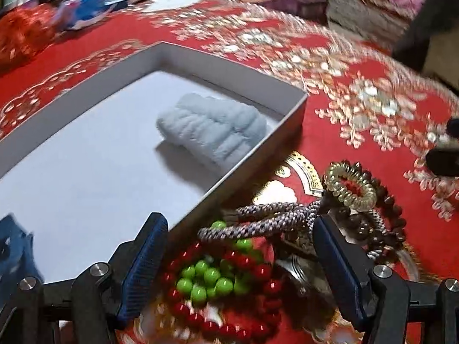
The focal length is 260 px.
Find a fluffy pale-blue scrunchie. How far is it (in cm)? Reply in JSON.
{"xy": [213, 128], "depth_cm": 17.9}
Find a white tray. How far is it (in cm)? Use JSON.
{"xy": [288, 126], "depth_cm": 19.9}
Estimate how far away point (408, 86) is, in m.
0.284
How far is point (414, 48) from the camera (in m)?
0.841
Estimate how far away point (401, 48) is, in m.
0.883
